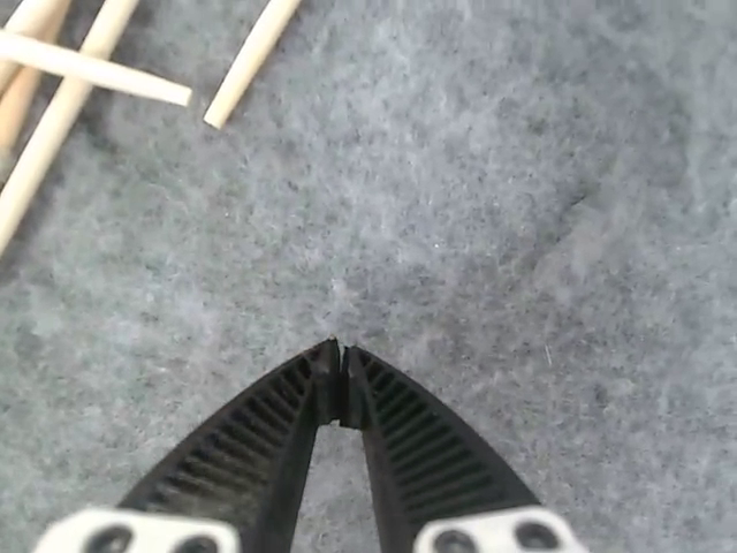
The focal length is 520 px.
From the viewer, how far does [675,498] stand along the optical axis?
159 millimetres

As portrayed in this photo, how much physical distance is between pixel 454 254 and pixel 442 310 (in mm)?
16

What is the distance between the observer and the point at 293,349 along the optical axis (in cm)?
13.7

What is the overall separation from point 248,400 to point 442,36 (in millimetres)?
104

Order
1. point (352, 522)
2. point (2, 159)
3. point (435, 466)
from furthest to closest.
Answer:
point (352, 522)
point (2, 159)
point (435, 466)

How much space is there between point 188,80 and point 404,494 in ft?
0.352

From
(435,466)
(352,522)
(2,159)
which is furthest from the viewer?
(352,522)

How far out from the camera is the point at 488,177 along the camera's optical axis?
143 mm

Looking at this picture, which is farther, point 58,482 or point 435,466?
point 58,482

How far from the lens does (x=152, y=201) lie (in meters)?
0.129

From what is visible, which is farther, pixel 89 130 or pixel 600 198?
pixel 600 198

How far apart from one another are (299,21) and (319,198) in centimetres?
4.4

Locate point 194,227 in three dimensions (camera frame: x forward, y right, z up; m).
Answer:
(0.131, -0.047, 0.013)

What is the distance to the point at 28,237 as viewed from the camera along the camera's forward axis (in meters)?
0.124

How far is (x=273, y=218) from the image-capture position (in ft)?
0.441

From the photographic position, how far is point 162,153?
12.8cm

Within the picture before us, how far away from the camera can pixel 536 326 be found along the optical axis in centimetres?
14.8

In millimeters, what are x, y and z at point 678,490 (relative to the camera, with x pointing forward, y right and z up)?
(159, 91, -65)

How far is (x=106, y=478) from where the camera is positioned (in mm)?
133

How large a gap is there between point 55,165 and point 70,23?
33mm

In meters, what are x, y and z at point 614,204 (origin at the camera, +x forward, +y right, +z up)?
(0.148, 0.067, 0.021)

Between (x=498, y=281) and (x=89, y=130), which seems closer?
(x=89, y=130)

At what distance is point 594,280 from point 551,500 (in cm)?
6.5
